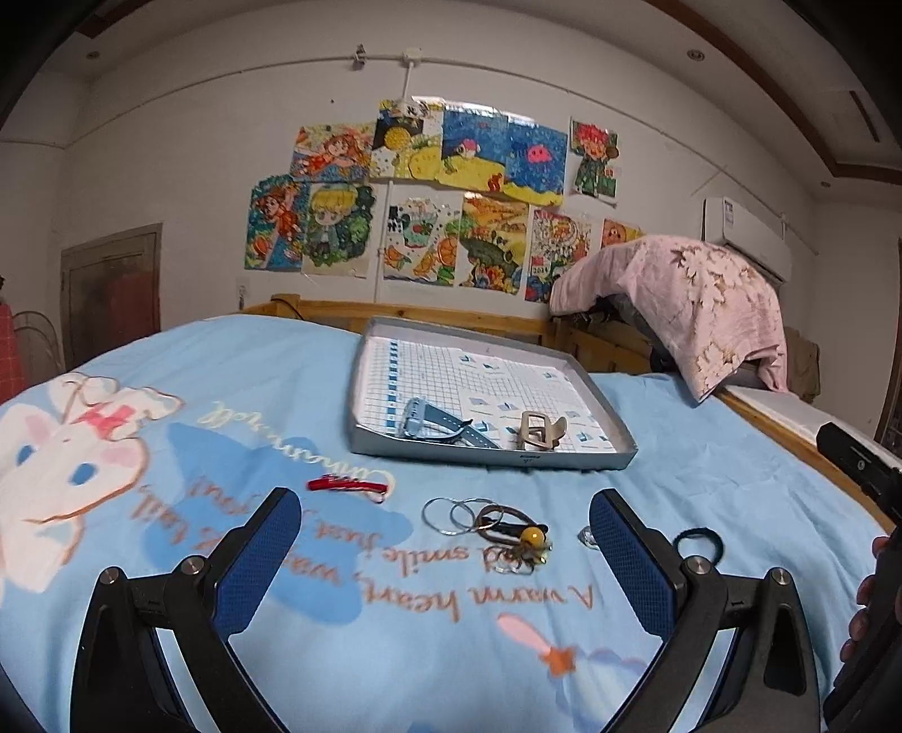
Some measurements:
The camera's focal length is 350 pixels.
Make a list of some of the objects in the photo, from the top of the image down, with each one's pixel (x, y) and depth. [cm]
1. colorful drawing: [407, 138]; 103.4 cm
2. colorful drawing: [475, 144]; 106.6 cm
3. colorful drawing: [340, 152]; 102.5 cm
4. colorful drawing: [534, 174]; 112.6 cm
5. colorful drawing: [596, 177]; 114.2 cm
6. colorful drawing: [339, 218]; 112.0 cm
7. colorful drawing: [276, 229]; 109.9 cm
8. colorful drawing: [614, 232]; 123.2 cm
9. colorful drawing: [492, 233]; 120.0 cm
10. colorful drawing: [422, 236]; 117.9 cm
11. colorful drawing: [557, 242]; 123.2 cm
12. gray shallow box: [363, 440]; 32.3 cm
13. red hair clip: [330, 481]; 27.1 cm
14. black hair tie: [706, 533]; 23.9 cm

